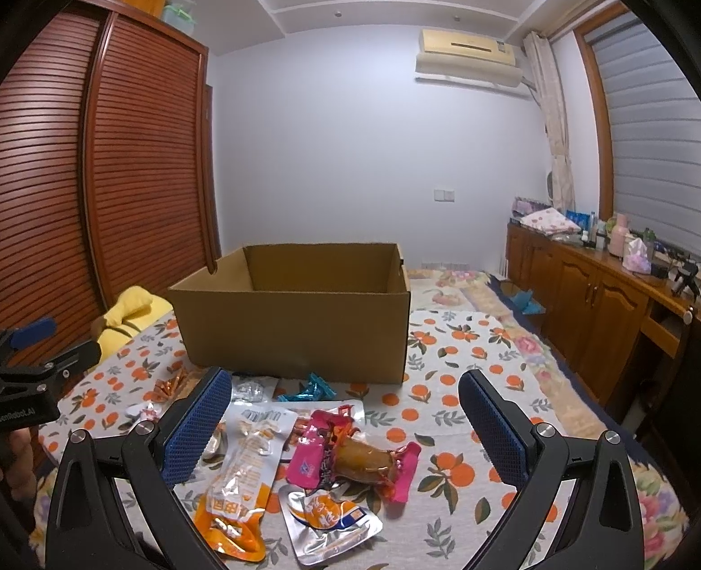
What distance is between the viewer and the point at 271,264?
527mm

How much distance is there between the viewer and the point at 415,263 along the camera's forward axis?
2266mm

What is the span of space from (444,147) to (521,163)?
70.7cm

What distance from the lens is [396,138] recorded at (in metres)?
1.92

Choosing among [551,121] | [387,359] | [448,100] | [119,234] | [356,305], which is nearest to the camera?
[356,305]

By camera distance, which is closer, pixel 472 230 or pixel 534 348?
pixel 534 348

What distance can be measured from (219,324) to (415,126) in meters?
2.13

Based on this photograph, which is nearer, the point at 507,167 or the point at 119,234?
the point at 119,234

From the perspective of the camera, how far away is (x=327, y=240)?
226.1 centimetres

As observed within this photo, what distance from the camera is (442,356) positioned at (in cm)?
37.3

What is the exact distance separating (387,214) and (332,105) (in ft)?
3.28

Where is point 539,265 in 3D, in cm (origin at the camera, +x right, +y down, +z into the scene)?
(129.9, -14.2, 158.9)

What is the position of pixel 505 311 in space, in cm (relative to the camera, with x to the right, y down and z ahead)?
(67.9, 11.3, 107.8)

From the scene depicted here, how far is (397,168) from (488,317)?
1.82 m

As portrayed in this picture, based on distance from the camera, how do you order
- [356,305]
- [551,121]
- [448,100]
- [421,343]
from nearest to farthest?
[356,305], [421,343], [551,121], [448,100]

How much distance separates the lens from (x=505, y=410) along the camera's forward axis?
0.237ft

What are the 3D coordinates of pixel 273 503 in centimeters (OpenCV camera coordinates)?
(-6.4, 18.3, 17.3)

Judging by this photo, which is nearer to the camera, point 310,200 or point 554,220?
point 554,220

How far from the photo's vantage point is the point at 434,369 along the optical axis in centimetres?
34.6

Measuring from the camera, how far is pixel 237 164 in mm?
2084

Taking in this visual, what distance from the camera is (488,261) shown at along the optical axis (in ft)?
7.19

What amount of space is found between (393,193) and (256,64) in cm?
169.2

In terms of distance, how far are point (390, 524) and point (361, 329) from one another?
19.8 centimetres
